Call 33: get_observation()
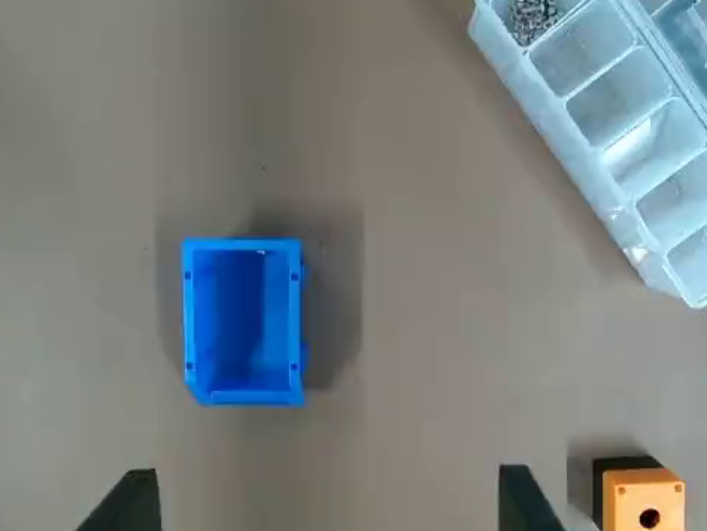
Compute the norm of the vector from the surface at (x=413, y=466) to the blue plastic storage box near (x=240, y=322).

25.2 cm

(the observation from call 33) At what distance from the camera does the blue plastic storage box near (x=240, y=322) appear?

63.8 cm

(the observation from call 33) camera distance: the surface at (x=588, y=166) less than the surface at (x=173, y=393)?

Yes

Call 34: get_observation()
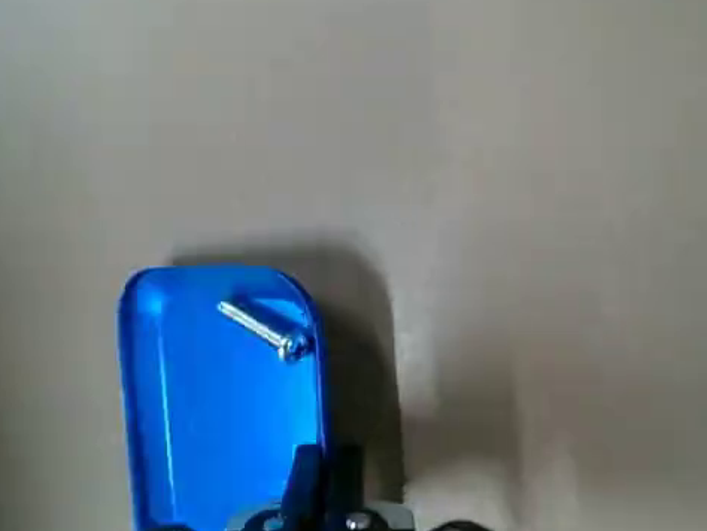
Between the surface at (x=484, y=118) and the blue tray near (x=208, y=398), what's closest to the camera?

The surface at (x=484, y=118)

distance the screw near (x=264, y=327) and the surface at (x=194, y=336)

3.2 cm

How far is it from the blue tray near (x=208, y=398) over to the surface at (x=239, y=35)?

11.3 cm

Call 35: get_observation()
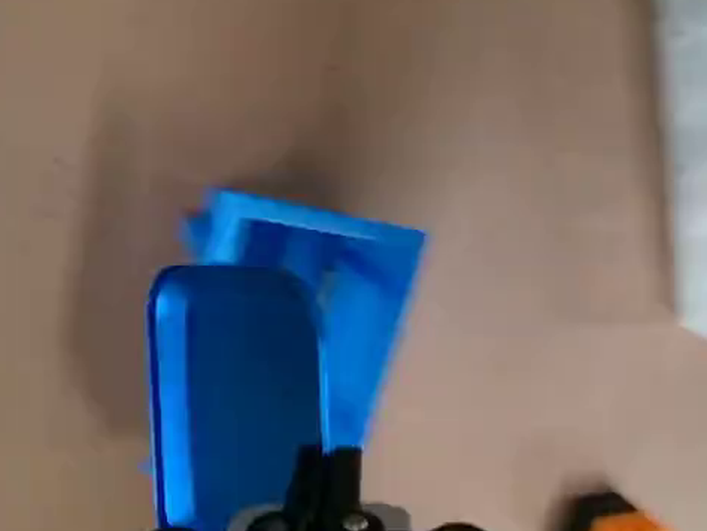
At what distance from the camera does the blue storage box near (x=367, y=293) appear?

35.1 cm

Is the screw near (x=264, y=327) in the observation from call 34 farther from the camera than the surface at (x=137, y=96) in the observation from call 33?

No

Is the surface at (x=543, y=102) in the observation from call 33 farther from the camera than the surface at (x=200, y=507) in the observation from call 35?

Yes

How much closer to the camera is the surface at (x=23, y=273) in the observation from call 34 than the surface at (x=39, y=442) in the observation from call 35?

10.3 cm

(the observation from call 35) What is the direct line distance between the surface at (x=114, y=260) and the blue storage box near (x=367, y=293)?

14.8 cm

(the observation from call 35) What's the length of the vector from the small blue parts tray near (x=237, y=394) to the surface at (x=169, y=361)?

2.2 cm

